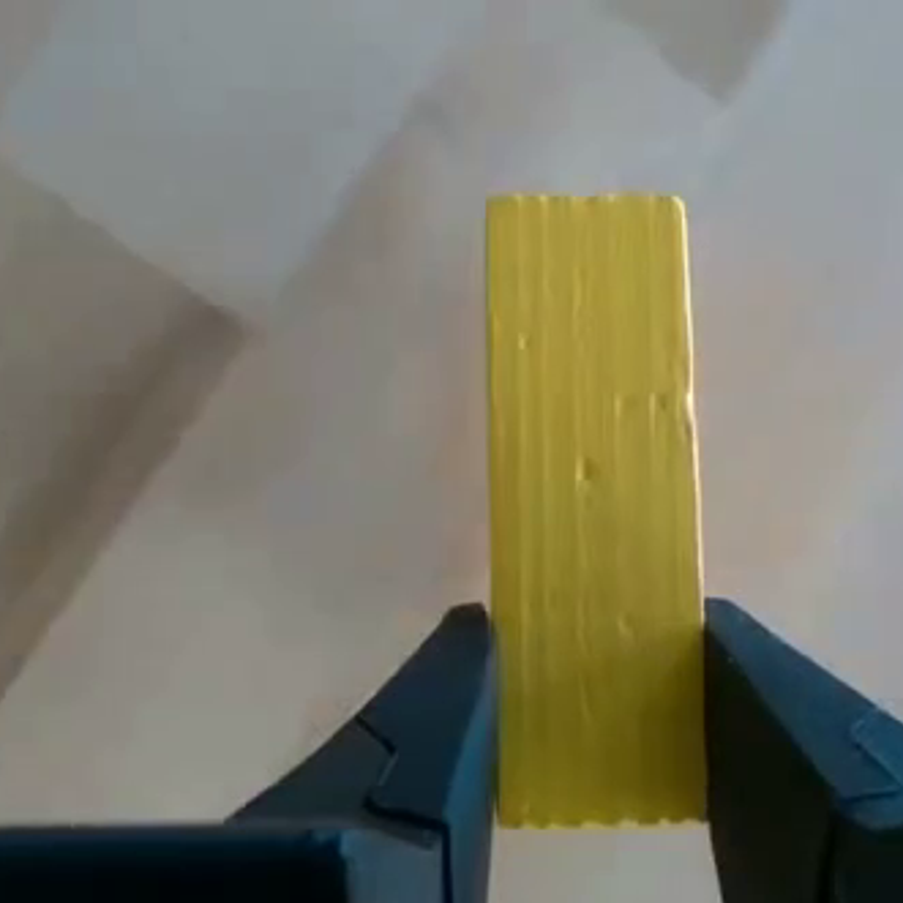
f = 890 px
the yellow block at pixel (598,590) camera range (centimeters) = 9.1
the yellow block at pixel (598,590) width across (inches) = 0.8
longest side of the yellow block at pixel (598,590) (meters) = 0.064
